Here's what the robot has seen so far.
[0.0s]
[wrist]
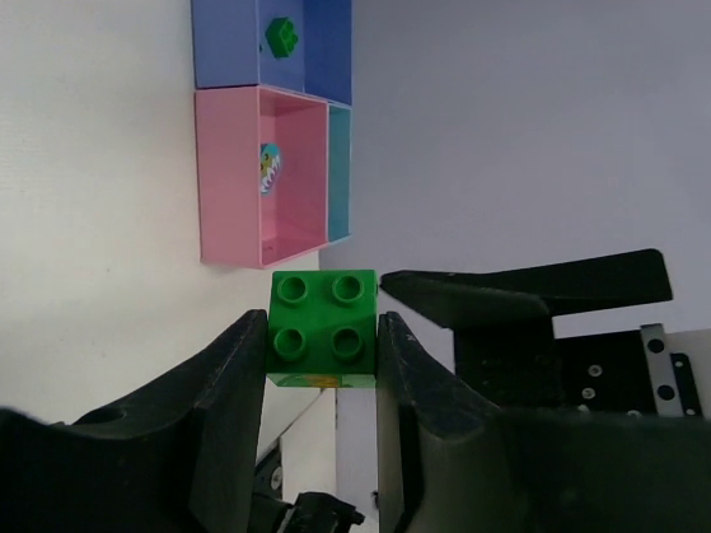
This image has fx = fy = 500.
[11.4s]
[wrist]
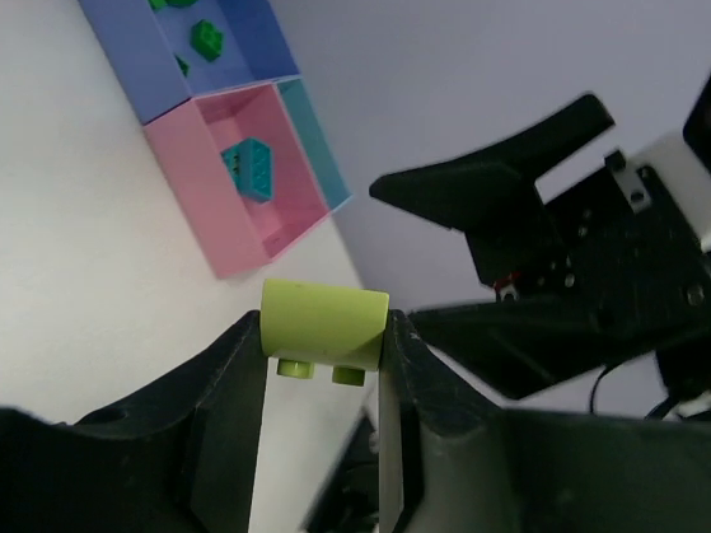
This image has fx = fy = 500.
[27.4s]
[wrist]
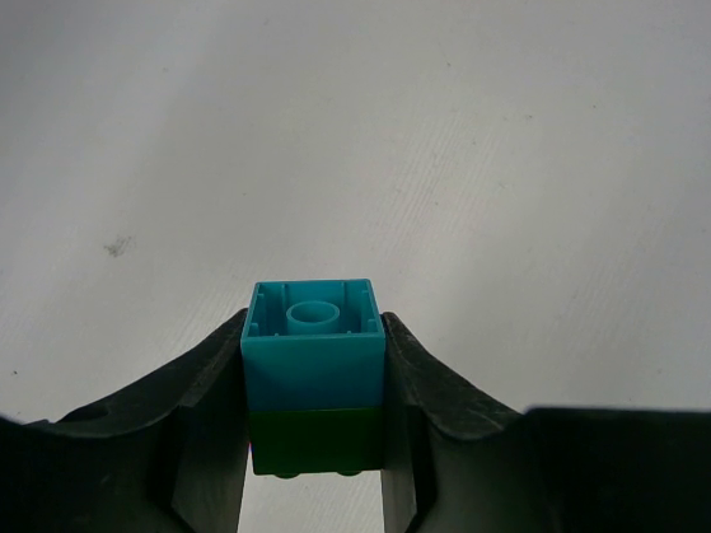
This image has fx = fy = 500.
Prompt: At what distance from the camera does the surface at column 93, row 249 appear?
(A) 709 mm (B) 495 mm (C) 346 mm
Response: C

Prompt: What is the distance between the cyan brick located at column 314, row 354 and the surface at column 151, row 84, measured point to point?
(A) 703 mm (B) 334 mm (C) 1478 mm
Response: B

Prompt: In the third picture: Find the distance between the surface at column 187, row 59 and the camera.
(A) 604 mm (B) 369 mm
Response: B

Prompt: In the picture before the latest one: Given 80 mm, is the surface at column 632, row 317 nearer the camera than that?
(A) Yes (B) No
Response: B

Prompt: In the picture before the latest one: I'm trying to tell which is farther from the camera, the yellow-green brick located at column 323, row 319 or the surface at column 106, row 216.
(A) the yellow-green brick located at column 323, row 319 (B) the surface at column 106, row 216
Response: B

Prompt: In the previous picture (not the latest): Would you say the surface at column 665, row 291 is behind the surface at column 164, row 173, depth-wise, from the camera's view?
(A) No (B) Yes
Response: A

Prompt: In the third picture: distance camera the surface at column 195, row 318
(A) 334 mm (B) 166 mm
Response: A

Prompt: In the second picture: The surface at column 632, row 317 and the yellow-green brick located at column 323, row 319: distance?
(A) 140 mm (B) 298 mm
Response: A

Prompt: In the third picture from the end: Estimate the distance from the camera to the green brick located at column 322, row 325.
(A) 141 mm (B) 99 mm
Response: A

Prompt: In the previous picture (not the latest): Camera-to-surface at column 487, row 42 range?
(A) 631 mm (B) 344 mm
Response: A

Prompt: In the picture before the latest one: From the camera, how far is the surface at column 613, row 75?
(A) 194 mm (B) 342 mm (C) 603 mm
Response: C

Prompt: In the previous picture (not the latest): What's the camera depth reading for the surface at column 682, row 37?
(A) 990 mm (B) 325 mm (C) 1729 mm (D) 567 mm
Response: D

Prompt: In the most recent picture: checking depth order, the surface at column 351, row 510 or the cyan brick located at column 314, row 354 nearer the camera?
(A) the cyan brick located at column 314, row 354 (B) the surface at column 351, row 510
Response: A

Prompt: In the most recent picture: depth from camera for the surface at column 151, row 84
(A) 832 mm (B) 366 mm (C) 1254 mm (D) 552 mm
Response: B

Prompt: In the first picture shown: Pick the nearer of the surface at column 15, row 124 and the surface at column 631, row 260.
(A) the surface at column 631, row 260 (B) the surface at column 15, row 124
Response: A

